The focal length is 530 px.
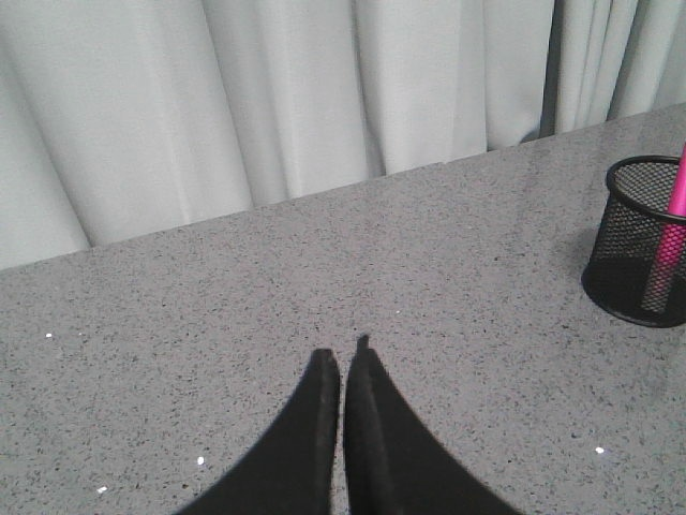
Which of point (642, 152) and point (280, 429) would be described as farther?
point (642, 152)

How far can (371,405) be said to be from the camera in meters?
0.087

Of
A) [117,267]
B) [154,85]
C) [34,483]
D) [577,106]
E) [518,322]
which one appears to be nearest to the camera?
[34,483]

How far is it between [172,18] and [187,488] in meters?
0.332

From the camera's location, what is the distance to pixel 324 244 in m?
0.492

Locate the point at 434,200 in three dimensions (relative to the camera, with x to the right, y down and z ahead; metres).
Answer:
(0.094, -0.037, 0.544)

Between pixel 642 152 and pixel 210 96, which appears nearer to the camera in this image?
pixel 210 96

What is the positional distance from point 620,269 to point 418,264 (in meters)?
0.155

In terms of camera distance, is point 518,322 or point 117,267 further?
point 117,267

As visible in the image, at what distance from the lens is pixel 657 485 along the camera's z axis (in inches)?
11.66

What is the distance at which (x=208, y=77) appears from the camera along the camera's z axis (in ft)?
1.493

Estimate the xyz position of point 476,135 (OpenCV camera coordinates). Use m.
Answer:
(0.153, -0.115, 0.608)

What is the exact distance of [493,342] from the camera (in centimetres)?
38.5

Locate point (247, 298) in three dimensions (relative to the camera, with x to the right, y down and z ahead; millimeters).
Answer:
(-79, 51, 435)

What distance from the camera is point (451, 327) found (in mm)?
399

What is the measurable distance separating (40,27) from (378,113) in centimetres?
31.3

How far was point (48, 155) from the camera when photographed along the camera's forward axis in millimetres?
469

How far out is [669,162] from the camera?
38.4cm

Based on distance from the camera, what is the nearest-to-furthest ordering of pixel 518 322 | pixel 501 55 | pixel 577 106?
pixel 518 322 → pixel 501 55 → pixel 577 106

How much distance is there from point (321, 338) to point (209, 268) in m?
0.134

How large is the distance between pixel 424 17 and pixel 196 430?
16.06 inches

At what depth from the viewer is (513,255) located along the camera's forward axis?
18.31 inches

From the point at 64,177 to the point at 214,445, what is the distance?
299 mm
